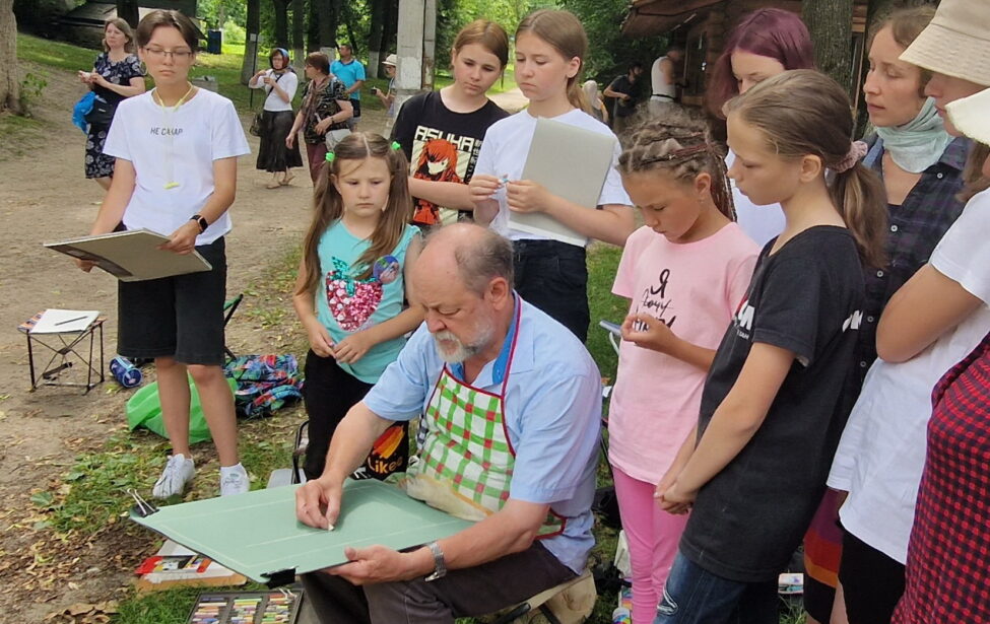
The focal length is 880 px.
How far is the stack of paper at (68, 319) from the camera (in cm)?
489.8
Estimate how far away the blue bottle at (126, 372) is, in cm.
495.3
